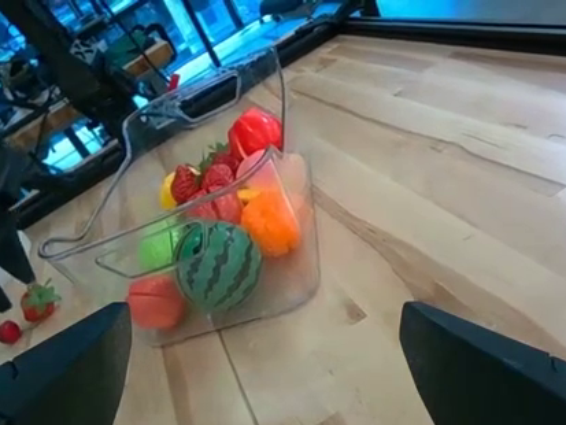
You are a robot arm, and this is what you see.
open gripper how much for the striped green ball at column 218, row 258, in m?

0.054 metres

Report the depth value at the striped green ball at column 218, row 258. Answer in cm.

28.7 centimetres

